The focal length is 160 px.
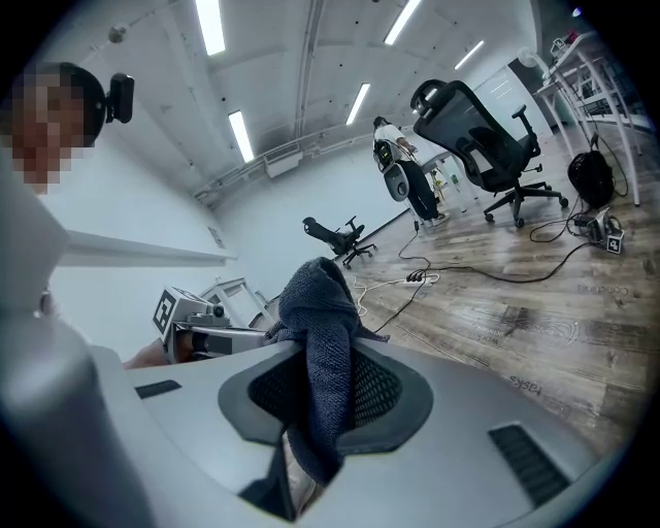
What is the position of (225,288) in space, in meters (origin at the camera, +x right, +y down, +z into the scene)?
(-0.946, 0.250, 1.303)

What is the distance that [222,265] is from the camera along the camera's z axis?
2.96 metres

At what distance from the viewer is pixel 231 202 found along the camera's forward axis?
3535mm

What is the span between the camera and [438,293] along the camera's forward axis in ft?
2.40

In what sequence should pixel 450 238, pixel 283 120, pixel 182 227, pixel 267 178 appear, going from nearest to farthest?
pixel 450 238, pixel 182 227, pixel 283 120, pixel 267 178

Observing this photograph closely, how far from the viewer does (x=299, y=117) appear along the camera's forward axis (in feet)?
8.74

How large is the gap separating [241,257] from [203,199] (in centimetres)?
171.7

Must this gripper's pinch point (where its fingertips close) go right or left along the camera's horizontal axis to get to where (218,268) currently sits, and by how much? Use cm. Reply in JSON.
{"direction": "left", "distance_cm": 212.5}

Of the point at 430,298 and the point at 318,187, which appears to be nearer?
the point at 430,298

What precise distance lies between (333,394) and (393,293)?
3.591 feet

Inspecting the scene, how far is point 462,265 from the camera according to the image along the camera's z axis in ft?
2.55

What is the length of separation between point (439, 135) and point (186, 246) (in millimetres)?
3054

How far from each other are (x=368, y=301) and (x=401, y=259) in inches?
25.68

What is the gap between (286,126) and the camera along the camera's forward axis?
274.1 cm

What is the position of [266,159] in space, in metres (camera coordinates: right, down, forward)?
(-1.332, -2.266, 2.986)

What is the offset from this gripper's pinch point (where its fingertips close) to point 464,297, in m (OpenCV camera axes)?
(0.647, 0.115, 0.473)

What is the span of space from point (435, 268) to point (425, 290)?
9.32 inches

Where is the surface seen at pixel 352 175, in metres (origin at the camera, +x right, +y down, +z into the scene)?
(0.709, -2.392, 4.021)

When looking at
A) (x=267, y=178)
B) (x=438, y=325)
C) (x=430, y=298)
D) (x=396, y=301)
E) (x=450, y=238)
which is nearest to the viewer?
(x=438, y=325)

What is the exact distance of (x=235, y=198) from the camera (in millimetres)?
3543

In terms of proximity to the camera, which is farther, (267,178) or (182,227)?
(267,178)

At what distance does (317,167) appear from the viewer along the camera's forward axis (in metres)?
3.86

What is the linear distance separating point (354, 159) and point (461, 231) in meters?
3.95

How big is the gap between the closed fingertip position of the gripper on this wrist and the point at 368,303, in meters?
1.11

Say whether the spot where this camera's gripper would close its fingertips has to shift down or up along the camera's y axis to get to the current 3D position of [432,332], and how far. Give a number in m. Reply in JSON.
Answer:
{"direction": "down", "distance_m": 0.246}

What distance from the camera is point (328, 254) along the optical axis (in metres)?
3.99
